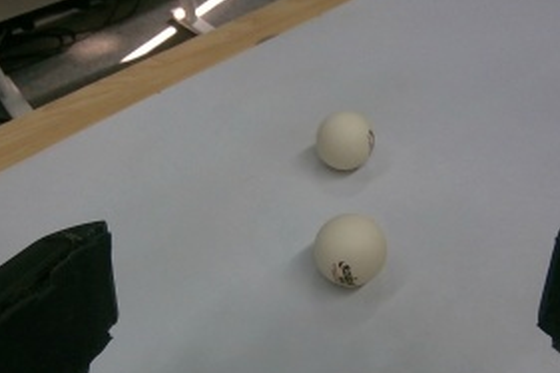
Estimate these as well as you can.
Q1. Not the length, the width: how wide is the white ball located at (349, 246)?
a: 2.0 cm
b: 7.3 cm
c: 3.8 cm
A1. c

